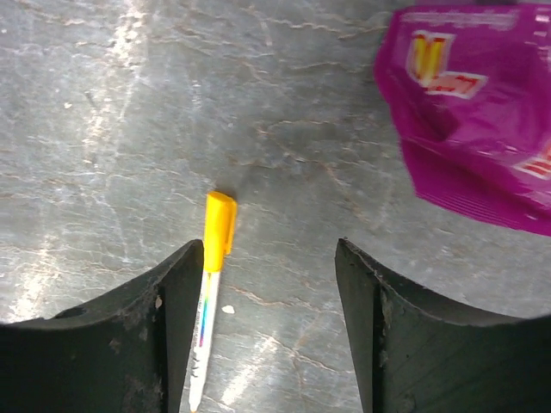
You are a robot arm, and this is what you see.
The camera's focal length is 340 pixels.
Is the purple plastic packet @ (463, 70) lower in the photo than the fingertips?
no

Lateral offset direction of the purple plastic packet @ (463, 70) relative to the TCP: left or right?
right

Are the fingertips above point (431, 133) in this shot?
no

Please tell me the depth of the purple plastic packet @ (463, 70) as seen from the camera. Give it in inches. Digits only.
4.1

